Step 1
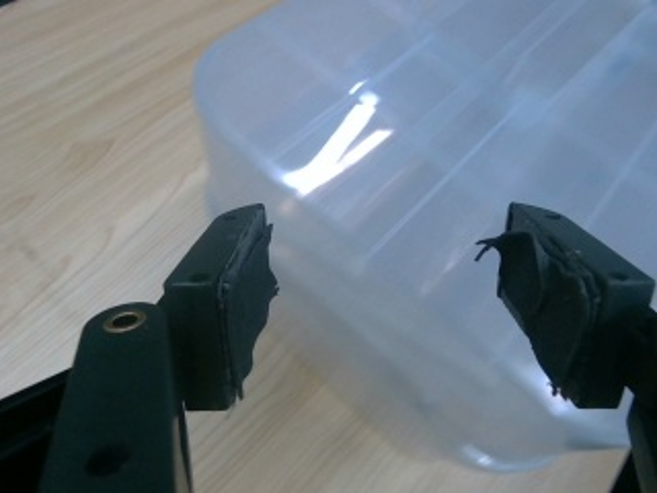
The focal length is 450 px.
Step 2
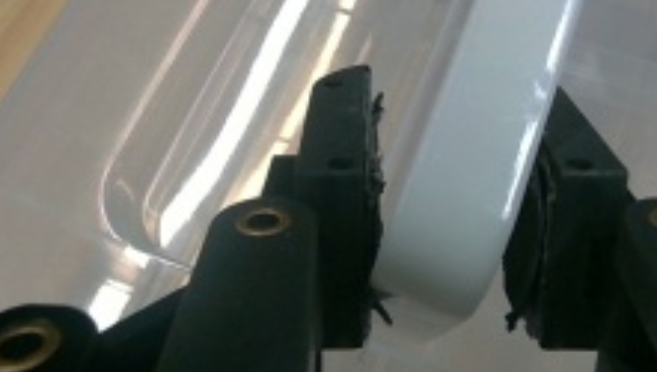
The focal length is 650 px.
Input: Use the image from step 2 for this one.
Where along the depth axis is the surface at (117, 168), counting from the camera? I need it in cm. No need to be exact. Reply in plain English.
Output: I'd estimate 33 cm.
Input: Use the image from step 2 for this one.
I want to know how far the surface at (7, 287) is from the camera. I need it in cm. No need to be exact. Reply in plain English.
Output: The depth is 32 cm.
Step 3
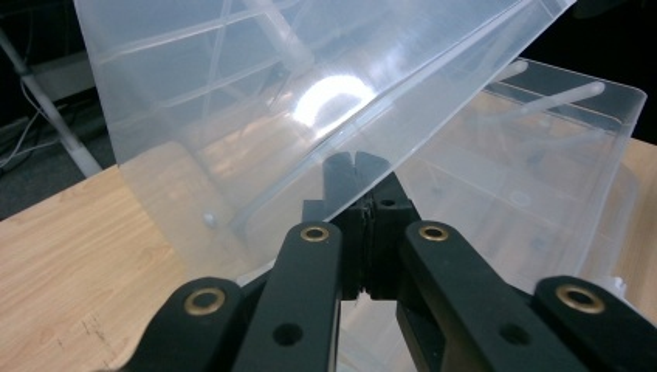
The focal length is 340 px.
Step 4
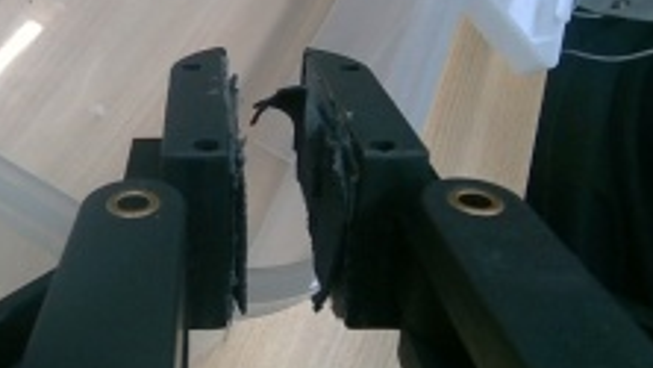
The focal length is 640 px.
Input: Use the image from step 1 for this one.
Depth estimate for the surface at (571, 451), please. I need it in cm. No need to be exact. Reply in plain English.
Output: About 27 cm.
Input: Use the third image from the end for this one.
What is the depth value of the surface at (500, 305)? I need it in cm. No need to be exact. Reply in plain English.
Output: 28 cm.
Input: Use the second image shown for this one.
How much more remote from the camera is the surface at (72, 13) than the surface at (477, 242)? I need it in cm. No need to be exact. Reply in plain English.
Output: The surface at (72, 13) is farther by 28 cm.
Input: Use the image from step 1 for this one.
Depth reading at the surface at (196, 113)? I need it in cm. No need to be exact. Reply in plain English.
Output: Close to 37 cm.
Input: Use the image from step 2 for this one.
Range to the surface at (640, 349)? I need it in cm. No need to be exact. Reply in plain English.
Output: About 7 cm.
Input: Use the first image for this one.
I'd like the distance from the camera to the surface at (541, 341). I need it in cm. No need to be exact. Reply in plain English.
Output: 9 cm from the camera.
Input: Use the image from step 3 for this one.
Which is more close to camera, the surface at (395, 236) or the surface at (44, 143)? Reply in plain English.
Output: the surface at (395, 236)
